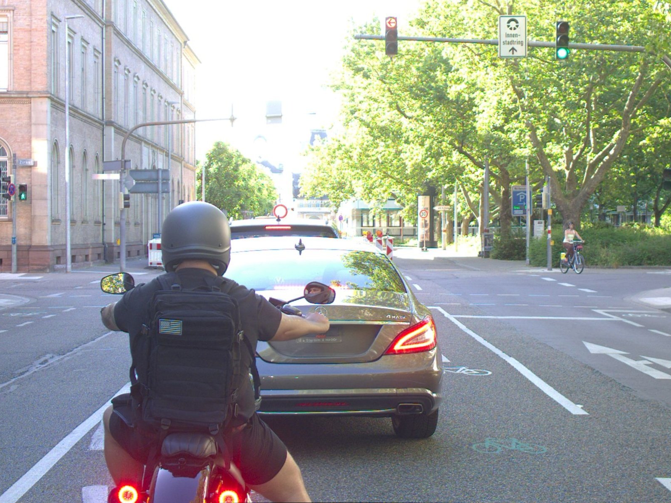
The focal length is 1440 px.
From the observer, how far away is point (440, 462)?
30.8 ft

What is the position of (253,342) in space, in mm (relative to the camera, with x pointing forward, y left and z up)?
(5078, 290, -320)

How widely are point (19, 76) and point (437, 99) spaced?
27.3 metres

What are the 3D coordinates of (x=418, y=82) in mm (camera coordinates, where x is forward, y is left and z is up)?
(75340, -4370, 8784)

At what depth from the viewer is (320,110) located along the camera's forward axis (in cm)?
5165

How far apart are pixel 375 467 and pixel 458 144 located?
64871 millimetres

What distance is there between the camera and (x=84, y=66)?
2118 inches

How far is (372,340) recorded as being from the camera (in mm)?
9079

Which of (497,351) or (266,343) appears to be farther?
(497,351)

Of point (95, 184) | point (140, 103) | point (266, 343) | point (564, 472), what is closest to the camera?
point (266, 343)

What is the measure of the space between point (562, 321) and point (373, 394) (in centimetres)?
1505

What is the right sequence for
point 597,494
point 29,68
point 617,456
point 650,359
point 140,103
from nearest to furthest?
1. point 597,494
2. point 617,456
3. point 650,359
4. point 29,68
5. point 140,103

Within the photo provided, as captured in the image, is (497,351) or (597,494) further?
(497,351)

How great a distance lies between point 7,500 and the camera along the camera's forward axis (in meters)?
8.15

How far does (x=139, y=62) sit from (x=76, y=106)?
14.8 m

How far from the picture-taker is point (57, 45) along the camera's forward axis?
4816cm

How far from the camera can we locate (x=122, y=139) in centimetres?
6066

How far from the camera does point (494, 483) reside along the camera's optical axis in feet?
28.5

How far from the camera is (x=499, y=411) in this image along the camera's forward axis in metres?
12.0

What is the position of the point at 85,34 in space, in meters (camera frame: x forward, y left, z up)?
(53.46, 9.30, 8.03)

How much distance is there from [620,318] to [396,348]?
16458 mm

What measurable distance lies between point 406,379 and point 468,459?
2.65 ft

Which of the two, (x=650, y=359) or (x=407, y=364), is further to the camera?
(x=650, y=359)
